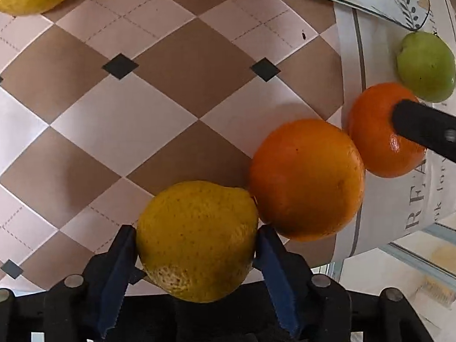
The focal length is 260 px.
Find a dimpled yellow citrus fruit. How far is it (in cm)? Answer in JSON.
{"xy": [197, 230], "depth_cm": 9.4}
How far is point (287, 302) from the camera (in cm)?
6.8
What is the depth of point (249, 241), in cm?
10.0
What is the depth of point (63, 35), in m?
0.121
